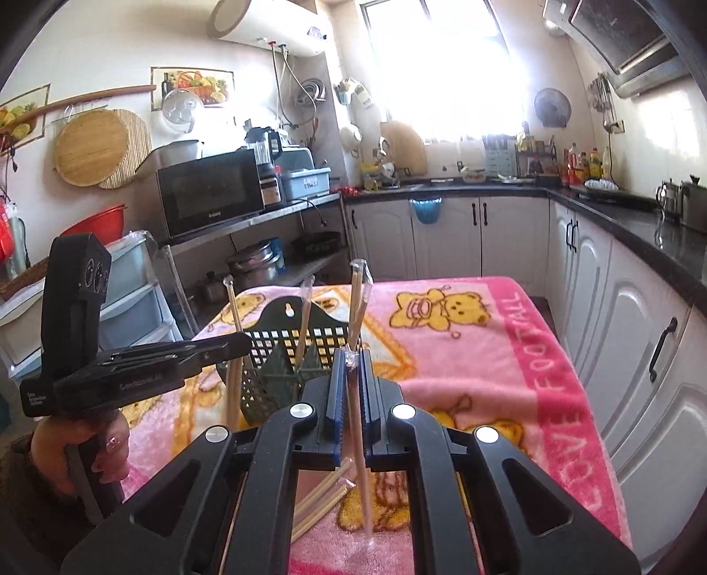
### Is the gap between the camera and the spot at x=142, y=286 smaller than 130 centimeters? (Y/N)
Y

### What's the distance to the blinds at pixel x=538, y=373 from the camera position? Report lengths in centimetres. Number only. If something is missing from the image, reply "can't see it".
can't see it

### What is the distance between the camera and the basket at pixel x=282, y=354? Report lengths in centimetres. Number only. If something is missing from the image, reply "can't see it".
34.5

